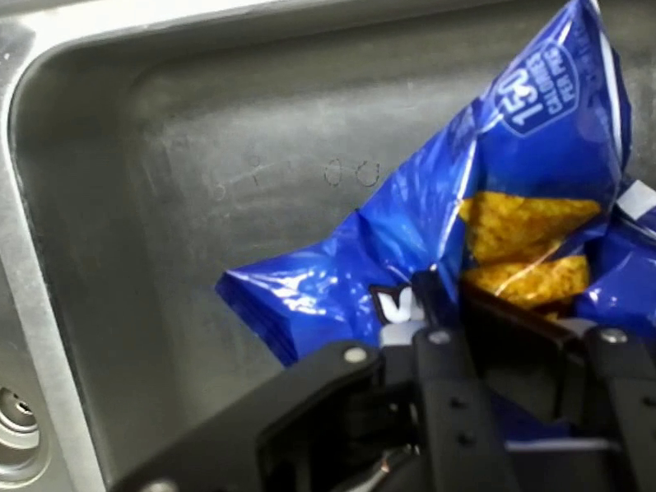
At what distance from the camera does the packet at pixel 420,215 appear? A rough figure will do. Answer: 156 mm
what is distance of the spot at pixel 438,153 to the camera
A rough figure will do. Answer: 156 mm
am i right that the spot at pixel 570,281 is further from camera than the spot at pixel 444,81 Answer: no
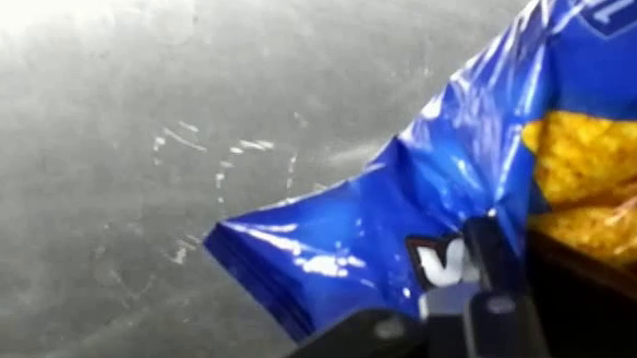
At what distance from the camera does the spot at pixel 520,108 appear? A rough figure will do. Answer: 146 mm
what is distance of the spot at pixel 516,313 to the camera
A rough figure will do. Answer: 114 mm
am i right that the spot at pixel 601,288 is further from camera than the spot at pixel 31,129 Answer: no
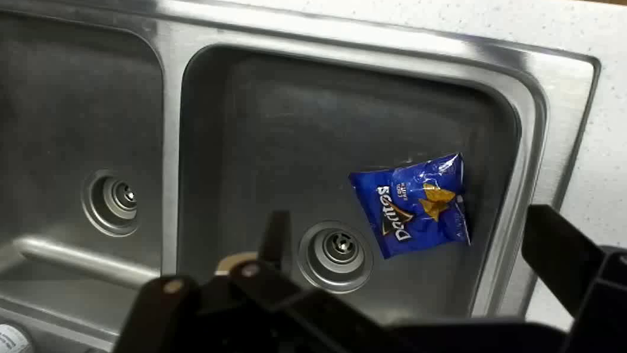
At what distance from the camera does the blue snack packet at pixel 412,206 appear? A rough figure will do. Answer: 539 mm
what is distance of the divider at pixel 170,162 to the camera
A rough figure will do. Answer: 518 mm
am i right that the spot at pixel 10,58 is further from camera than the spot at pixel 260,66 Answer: yes
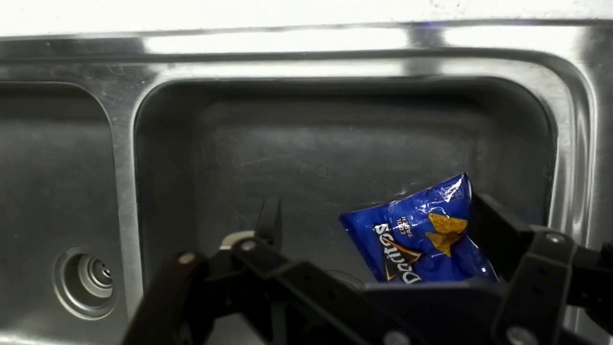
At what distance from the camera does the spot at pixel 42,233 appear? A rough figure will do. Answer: 533 mm
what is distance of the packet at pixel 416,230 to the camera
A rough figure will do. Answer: 372 mm
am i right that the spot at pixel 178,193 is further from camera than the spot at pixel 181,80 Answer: yes
